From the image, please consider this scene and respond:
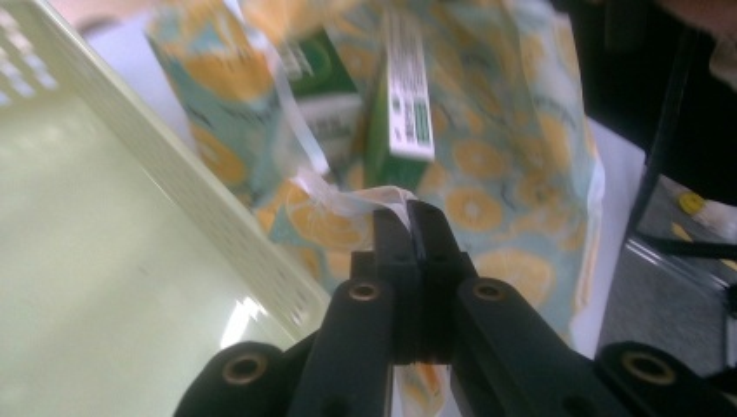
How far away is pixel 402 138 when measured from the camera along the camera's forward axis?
21.5cm

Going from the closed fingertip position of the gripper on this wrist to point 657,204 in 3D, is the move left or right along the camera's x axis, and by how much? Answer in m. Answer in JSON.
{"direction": "right", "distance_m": 1.094}

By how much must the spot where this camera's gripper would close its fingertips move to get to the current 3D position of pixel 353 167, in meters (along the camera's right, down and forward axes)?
(-0.020, -0.037, 0.161)

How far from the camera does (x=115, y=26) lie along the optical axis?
1.135 ft

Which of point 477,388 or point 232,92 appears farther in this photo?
point 232,92

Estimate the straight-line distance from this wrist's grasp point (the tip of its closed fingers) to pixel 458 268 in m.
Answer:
0.034

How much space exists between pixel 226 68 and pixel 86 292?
0.161 meters

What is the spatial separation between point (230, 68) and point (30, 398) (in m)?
0.202

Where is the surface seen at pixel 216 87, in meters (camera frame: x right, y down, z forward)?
(-0.079, -0.063, 0.195)

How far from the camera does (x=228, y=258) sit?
245 millimetres

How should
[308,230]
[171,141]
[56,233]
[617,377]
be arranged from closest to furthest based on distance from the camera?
[617,377] < [308,230] < [171,141] < [56,233]

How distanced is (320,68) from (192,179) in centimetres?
9.9

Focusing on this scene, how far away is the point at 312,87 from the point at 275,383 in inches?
7.86

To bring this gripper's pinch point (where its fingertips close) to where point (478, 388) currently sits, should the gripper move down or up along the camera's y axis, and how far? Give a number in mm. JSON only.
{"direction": "down", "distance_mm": 25}

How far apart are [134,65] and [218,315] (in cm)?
23.8

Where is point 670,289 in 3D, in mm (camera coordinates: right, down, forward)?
(1011, 270, 1256)

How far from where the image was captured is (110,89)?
0.712 feet

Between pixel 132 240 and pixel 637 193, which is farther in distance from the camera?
pixel 637 193

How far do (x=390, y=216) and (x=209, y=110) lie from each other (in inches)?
5.50

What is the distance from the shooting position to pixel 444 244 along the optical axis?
9.1cm

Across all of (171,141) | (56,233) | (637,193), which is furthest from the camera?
(637,193)

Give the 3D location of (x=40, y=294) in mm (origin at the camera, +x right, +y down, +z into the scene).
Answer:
(-194, 51, 221)

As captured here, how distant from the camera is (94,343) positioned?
0.215 metres

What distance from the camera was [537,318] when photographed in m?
0.064

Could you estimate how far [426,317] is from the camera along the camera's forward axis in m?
0.082

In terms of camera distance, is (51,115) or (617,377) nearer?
(617,377)

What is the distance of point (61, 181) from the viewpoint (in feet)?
0.841
